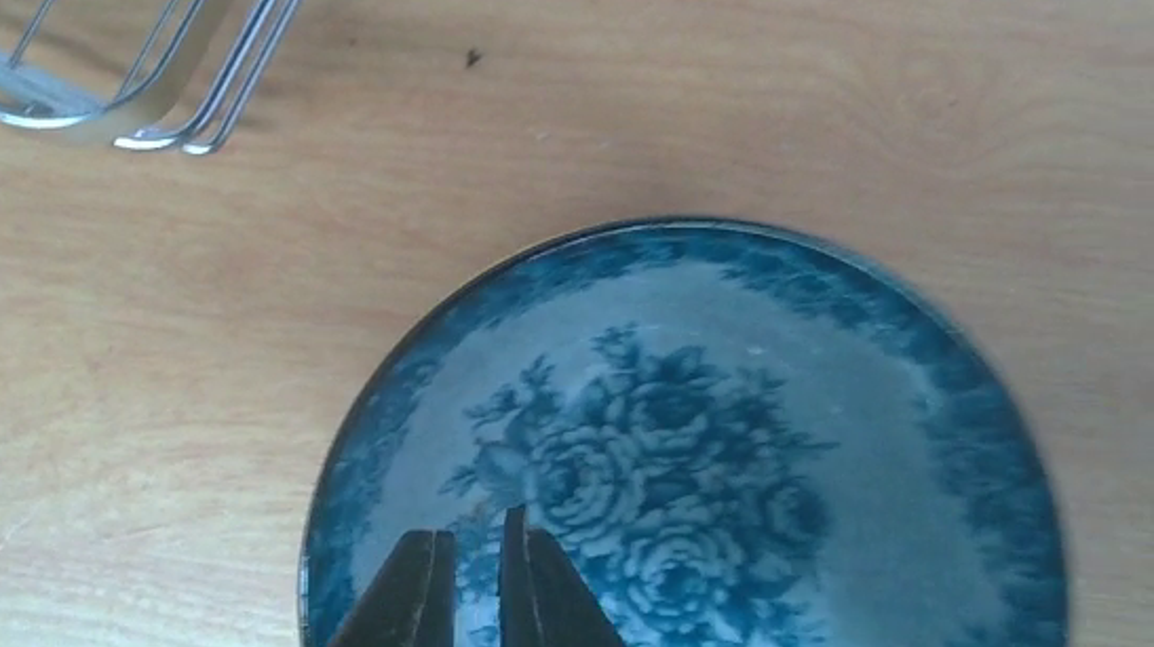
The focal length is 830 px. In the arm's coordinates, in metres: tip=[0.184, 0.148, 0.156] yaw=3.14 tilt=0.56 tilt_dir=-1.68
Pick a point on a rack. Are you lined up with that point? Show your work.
Rack: at (45, 51)
Where the gripper would land: (460, 506)
Gap right in the picture ≈ -0.120 m
Gap up in the picture ≈ 0.119 m
Picture right, in the arm's axes = (cos(yaw), sin(yaw)) = (cos(3.14), sin(3.14)) = (-1.000, 0.002)
Picture up, in the arm's axes = (-sin(yaw), cos(yaw)) = (-0.002, -1.000)
Move = gap right × picture right + gap up × picture up = -0.120 × (-1.000, 0.002) + 0.119 × (-0.002, -1.000) = (0.120, -0.119) m
Target = tip + move = (0.184, 0.148) + (0.120, -0.119) = (0.304, 0.029) m
Distance to move = √(0.120² + (-0.119)²) = 0.169 m
Lined up (within 0.02 m)? 0.169 ≥ 0.02, so no
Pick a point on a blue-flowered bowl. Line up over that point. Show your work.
Blue-flowered bowl: at (785, 473)
Where the gripper would land: (460, 506)
Gap right in the picture ≈ 0.062 m
Gap up in the picture ≈ 0.004 m
Picture right, in the arm's axes = (cos(yaw), sin(yaw)) = (cos(3.14), sin(3.14)) = (-1.000, 0.002)
Picture up, in the arm's axes = (-sin(yaw), cos(yaw)) = (-0.002, -1.000)
Move = gap right × picture right + gap up × picture up = 0.062 × (-1.000, 0.002) + 0.004 × (-0.002, -1.000) = (-0.062, -0.004) m
Target = tip + move = (0.184, 0.148) + (-0.062, -0.004) = (0.122, 0.144) m
Distance to move = √((-0.062)² + (-0.004)²) = 0.062 m
Already lined up (within 0.02 m)? 0.062 ≥ 0.02, so no
